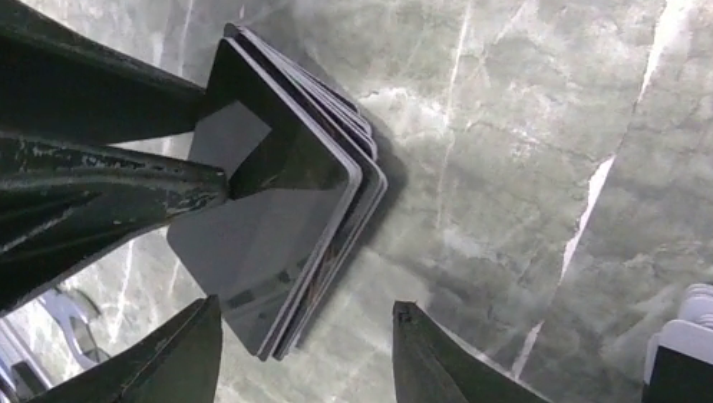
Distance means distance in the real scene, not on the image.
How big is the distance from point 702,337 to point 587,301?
0.027m

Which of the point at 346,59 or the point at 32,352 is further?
the point at 32,352

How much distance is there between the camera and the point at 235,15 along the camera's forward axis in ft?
0.565

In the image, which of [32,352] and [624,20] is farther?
[32,352]

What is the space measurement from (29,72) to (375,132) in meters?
0.087

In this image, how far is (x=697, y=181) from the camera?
4.13 inches

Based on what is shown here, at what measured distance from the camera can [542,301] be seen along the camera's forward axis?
0.433 ft

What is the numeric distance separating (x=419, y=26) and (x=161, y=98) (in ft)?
0.259

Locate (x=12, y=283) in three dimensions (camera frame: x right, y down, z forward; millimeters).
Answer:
(-91, 22, 159)

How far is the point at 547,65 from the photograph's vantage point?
11.7cm

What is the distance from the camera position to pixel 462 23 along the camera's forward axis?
126mm

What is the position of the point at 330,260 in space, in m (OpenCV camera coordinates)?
(-0.007, 0.016, 0.165)

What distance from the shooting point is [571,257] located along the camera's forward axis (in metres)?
0.124

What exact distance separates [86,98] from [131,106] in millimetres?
12

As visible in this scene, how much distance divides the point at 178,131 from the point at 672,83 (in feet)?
0.436

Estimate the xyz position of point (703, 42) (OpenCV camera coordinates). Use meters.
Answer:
(0.053, -0.024, 0.099)

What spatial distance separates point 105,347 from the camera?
0.330 metres

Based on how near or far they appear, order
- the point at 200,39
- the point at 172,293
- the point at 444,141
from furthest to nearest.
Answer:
the point at 172,293, the point at 200,39, the point at 444,141

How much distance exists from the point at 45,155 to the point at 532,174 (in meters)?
0.104

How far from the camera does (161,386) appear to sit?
9.2 centimetres

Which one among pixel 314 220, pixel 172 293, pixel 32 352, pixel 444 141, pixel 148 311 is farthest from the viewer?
pixel 32 352

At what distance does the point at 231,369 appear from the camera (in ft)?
0.772

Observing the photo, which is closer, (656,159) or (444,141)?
(656,159)
